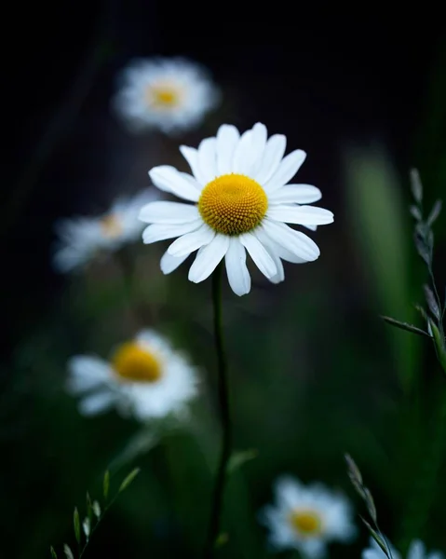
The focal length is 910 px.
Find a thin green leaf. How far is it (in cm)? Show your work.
Position in the image: (405, 326)
Edges: (381, 317), (430, 336)
Size in the image = √((430 - 381)² + (336 - 317)²) = 53 px
True size ≈ 1.1 cm
Depth = focal length · true size / size in the image = 910 · 1.1 / 53 = 18.9 cm
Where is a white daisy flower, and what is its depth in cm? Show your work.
Position in the image: (235, 207)
Edges: (140, 218), (320, 196)
Size in the image = √((320 - 140)² + (218 - 196)²) = 181 px
True size ≈ 4.3 cm
Depth = focal length · true size / size in the image = 910 · 4.3 / 181 = 21.6 cm
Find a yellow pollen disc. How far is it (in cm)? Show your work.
Position in the image: (233, 204)
Edges: (198, 205), (267, 203)
Size in the image = √((267 - 198)² + (205 - 203)²) = 69 px
True size ≈ 1.6 cm
Depth = focal length · true size / size in the image = 910 · 1.6 / 69 = 21.1 cm
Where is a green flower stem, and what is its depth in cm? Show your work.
Position in the image: (223, 415)
Edges: (209, 557), (221, 264)
Size in the image = √((221 - 209)² + (557 - 264)²) = 293 px
True size ≈ 6.9 cm
Depth = focal length · true size / size in the image = 910 · 6.9 / 293 = 21.4 cm
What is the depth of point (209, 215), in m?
0.214
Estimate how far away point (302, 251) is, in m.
0.202
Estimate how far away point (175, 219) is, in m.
0.215
